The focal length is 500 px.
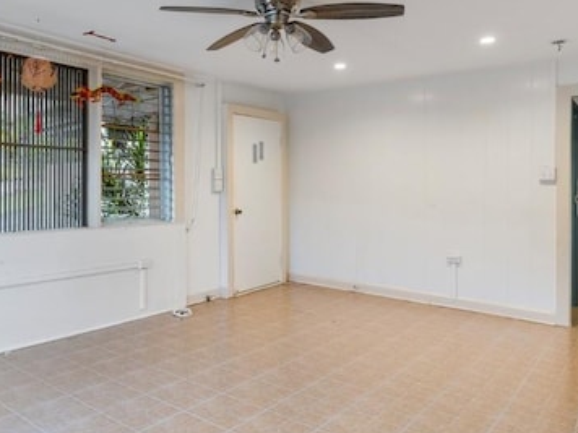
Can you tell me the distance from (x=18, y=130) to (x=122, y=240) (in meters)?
1.33

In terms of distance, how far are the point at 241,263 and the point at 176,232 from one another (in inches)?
43.9

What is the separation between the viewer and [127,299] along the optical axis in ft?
14.8

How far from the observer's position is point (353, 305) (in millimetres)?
5554

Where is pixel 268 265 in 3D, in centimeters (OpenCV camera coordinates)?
(-28, 59, 634)

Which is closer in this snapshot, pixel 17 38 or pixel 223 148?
pixel 17 38

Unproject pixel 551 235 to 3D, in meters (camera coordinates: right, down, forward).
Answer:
(2.34, 0.16, 5.13)

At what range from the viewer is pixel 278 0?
2.65 m

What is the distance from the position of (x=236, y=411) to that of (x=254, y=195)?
11.2 feet

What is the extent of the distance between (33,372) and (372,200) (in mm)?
4089

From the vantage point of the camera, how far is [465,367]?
12.7 ft

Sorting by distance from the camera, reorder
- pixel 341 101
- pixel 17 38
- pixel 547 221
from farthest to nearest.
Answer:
1. pixel 341 101
2. pixel 547 221
3. pixel 17 38

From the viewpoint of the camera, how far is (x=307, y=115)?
21.1 ft

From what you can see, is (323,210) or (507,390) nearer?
(507,390)

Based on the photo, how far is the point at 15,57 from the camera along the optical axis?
142 inches

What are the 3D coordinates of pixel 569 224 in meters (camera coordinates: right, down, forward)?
(2.45, 0.05, 5.06)

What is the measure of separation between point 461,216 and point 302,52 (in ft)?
7.99

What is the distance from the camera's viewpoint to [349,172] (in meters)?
6.20

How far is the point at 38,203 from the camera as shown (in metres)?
3.87

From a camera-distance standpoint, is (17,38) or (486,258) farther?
(486,258)

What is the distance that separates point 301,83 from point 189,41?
208 centimetres

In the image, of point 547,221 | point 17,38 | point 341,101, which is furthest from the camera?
point 341,101

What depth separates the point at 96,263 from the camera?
165 inches
